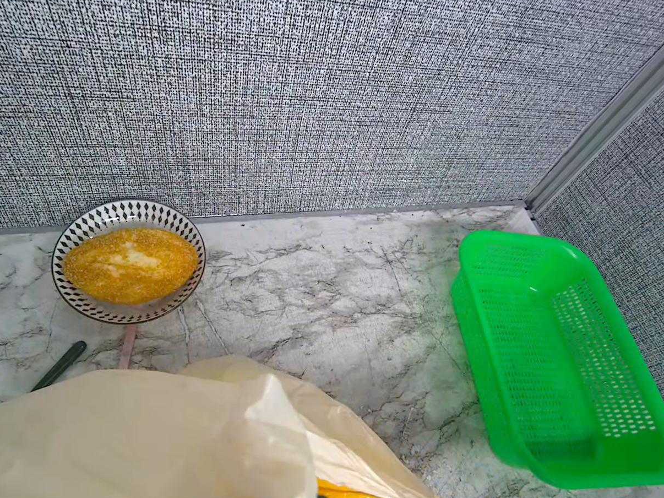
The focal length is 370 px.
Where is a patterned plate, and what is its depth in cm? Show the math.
Location: (133, 213)
Edges: (128, 200), (128, 323)
Size in the image = 323 − 200 = 123 px
Physical size ≈ 19.0 cm
Distance from the camera = focal length × physical size ÷ size in the image = 370 × 19.0 ÷ 123 = 57.2 cm
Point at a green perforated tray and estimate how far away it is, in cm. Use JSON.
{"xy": [577, 420], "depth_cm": 59.9}
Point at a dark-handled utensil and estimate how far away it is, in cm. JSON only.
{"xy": [78, 346], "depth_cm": 48.4}
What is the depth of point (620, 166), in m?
0.707
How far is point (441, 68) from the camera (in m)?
0.545
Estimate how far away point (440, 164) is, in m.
0.703
